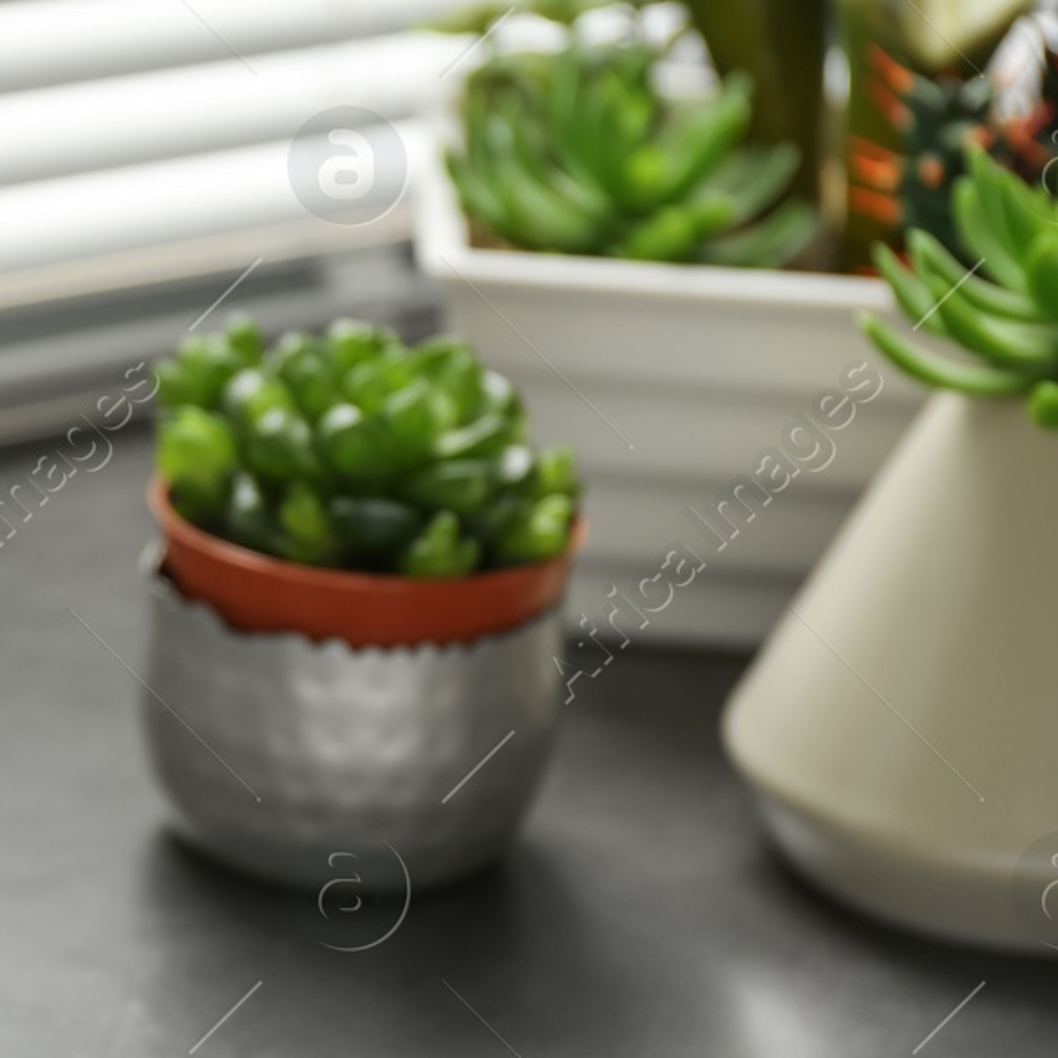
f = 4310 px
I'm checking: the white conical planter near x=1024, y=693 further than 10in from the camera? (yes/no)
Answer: yes
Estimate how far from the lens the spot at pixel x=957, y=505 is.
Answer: 29.2in
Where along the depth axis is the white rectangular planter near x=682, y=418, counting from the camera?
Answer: 33.0in
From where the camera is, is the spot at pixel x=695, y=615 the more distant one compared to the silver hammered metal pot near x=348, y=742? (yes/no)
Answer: yes
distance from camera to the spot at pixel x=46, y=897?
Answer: 29.7in
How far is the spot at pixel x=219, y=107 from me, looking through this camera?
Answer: 38.2in
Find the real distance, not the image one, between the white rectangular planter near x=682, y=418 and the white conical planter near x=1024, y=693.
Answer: 5.0in
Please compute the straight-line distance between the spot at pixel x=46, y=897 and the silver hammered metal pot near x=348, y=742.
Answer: 2.4in
